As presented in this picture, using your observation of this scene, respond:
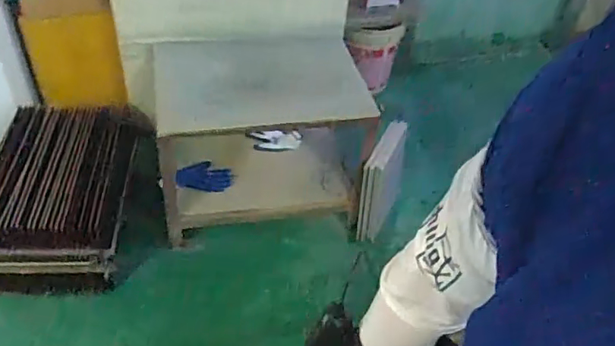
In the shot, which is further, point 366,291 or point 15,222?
point 366,291

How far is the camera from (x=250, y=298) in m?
1.836

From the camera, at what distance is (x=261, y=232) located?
5.967 feet

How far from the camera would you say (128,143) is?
5.700 ft

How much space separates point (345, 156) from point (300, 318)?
1.812ft

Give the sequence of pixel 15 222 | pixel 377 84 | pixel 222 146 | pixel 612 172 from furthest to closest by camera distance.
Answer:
pixel 377 84 → pixel 222 146 → pixel 15 222 → pixel 612 172

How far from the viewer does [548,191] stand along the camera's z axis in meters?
0.339

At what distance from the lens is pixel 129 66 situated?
1.803 m

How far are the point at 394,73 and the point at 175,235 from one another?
1.047 meters

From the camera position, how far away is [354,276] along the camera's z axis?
1.851 m

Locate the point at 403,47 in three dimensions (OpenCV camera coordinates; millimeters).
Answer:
(365, -477, 2111)

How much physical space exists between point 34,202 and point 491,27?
1772 mm

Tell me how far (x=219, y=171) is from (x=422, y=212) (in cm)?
72.5

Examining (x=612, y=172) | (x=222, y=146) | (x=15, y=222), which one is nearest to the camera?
(x=612, y=172)

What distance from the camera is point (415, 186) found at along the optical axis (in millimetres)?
1919

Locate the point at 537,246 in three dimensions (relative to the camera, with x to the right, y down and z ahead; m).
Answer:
(0.144, 0.046, 0.347)

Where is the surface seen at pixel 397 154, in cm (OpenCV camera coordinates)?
(30.1, -6.2, 186.1)

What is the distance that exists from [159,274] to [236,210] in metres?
0.333

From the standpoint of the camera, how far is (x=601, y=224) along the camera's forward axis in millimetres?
337

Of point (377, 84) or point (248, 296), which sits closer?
point (248, 296)

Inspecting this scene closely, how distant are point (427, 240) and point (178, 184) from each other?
4.643ft

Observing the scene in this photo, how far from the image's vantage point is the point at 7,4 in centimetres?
173.7

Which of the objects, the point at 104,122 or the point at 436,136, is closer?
the point at 104,122
